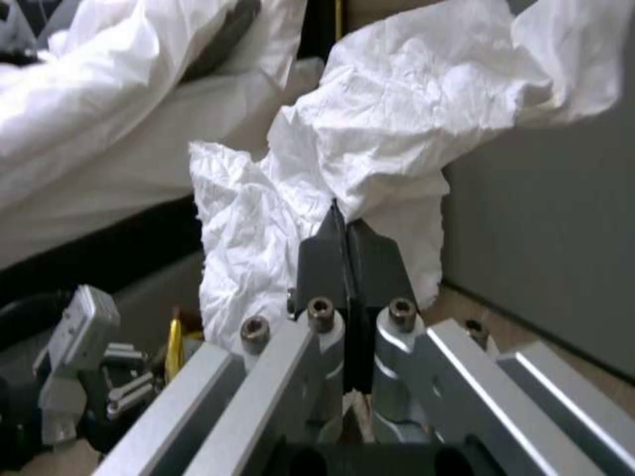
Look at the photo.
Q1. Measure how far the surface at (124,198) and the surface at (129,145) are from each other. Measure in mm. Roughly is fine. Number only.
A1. 89

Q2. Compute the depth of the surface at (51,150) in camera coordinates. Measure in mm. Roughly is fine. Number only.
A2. 594

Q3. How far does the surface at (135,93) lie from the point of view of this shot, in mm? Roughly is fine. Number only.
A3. 687

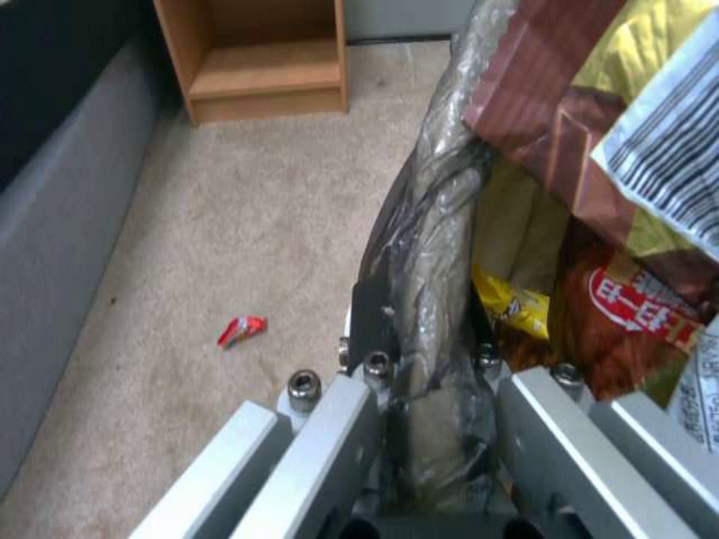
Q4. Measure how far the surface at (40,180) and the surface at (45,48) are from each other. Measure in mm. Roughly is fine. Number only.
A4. 149

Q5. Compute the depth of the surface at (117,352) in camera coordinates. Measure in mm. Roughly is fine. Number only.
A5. 574

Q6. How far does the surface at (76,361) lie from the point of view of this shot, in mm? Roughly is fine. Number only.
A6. 567

